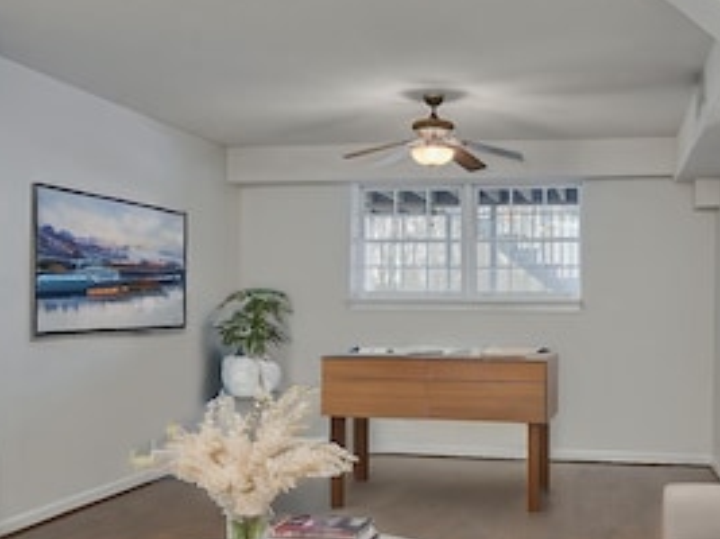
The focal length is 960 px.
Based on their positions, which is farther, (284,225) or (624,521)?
(284,225)

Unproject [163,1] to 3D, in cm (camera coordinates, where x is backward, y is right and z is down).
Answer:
(-423, -81, -112)

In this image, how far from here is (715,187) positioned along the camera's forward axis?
6.83 meters

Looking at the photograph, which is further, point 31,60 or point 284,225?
point 284,225

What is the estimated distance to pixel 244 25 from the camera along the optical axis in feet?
14.9

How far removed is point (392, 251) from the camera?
7872mm

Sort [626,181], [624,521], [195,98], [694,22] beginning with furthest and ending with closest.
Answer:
1. [626,181]
2. [195,98]
3. [624,521]
4. [694,22]

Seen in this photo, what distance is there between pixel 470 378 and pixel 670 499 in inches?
103

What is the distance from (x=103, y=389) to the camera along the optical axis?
6.08 m

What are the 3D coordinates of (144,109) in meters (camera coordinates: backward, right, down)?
(-6.42, -1.36, -1.02)

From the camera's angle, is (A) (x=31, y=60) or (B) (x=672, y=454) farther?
(B) (x=672, y=454)

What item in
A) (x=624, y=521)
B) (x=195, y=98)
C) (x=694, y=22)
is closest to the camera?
(x=694, y=22)

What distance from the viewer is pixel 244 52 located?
502 cm

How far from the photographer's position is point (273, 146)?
7.74 meters

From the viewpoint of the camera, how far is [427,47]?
15.8 ft

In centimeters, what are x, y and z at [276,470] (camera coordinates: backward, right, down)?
(-243, -21, 51)

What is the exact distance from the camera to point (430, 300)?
764 cm

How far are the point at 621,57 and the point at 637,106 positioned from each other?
3.86 feet

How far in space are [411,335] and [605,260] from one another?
1.65 m

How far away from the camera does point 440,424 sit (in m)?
7.57

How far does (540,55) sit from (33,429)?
3.36 metres

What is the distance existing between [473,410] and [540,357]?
20.9 inches

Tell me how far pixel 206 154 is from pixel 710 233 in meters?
3.87
